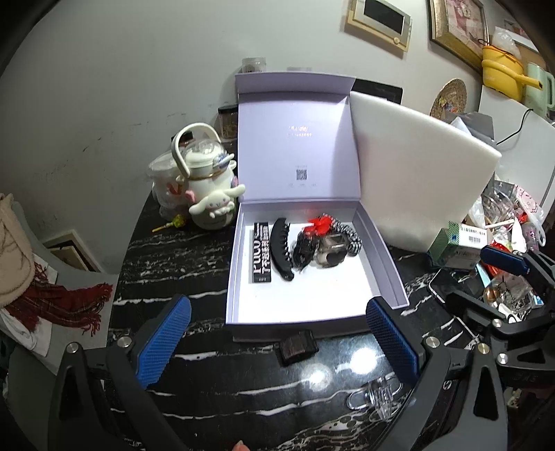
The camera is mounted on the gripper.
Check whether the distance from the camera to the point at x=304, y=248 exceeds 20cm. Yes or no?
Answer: Yes.
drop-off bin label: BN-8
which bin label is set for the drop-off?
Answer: The drop-off bin label is BN-8.
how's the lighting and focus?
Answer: Bright, mostly sharp, some glare on the tabletop
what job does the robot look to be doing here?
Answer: Probably packing or unpacking small accessories
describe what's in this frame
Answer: A gripper with blue pads faces a dark marbled tabletop with an open lilac box holding small accessories, with a white kettle, a large white panel and assorted clutter around it.
